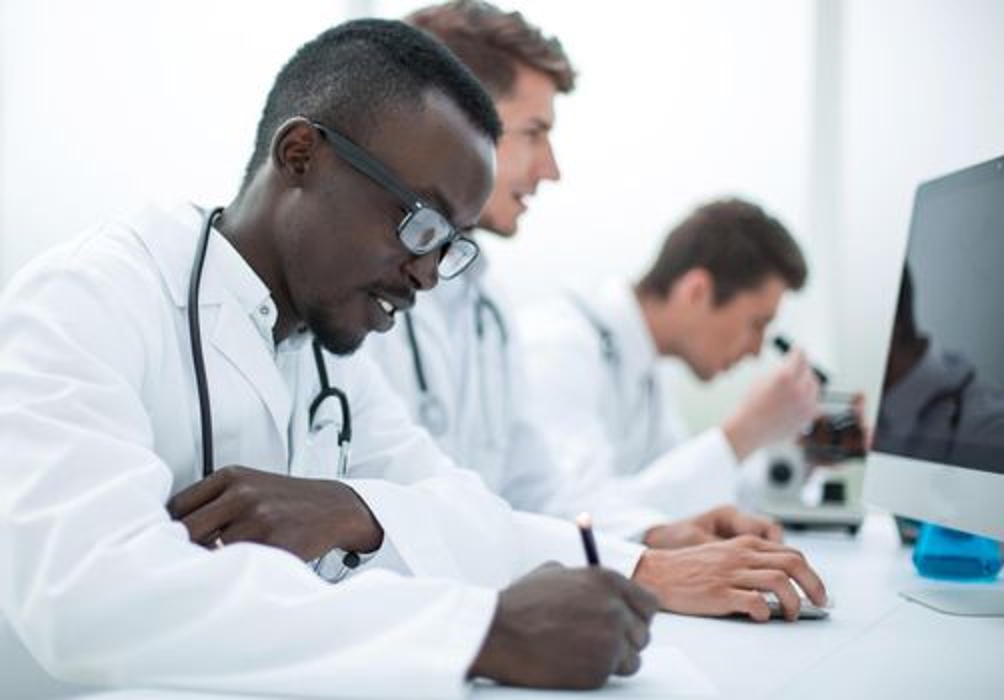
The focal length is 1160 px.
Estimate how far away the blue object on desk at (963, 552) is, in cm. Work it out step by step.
Endpoints: (914, 546), (1001, 569)
True size ≈ 12.8 cm
Size in pixels = √((1001 - 914)² + (569 - 546)²) = 90 px
Depth = focal length × true size / size in pixels = 1160 × 12.8 / 90 = 165.0 cm
